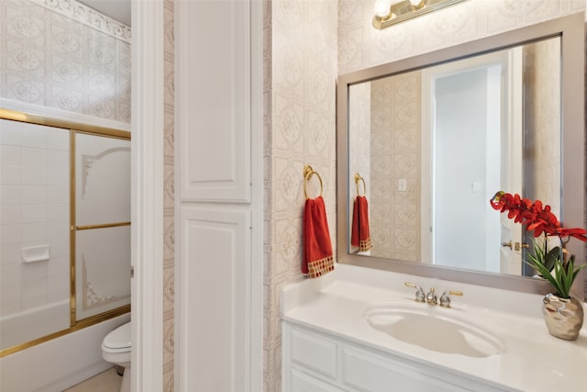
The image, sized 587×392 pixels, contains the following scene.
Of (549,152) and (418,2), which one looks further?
(418,2)

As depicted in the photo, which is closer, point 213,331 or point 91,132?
point 213,331

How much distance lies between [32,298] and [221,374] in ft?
5.61

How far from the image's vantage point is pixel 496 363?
0.78 metres

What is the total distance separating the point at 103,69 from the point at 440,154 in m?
2.45

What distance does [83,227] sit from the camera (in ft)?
6.93

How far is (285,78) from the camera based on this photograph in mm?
1084

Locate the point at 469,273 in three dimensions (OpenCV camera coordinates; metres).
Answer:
(0.70, 0.31, 1.14)

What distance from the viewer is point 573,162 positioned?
97cm

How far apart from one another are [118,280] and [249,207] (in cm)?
191

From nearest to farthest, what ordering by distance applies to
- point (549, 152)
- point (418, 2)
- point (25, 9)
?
point (549, 152)
point (418, 2)
point (25, 9)

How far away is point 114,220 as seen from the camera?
2301 millimetres

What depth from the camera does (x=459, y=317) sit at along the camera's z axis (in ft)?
3.45

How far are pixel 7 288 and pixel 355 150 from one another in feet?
7.76

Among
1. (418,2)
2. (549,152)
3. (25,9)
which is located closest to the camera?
(549,152)

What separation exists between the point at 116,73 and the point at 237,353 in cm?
232

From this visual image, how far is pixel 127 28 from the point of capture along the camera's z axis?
238 centimetres

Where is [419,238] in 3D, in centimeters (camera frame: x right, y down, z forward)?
(56, 19, 128)

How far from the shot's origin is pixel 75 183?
2.08m

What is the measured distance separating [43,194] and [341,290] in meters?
2.09

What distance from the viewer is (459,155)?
3.88ft

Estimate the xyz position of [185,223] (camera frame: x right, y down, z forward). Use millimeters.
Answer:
(-472, 120, 1258)
